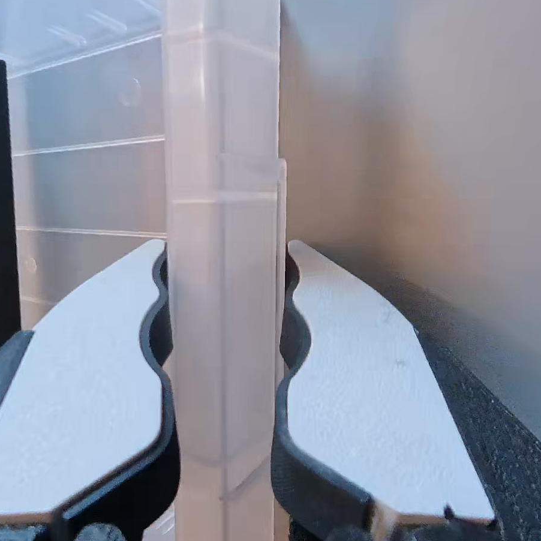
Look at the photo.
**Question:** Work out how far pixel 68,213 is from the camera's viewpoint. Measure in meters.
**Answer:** around 0.188 m

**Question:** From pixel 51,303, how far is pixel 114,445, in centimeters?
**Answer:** around 15.0 cm

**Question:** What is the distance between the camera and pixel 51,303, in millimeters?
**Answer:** around 199 mm

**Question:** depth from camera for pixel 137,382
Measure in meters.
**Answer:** around 0.079 m

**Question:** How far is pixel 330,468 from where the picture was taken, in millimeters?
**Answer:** around 69 mm

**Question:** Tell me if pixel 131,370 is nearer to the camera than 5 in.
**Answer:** yes

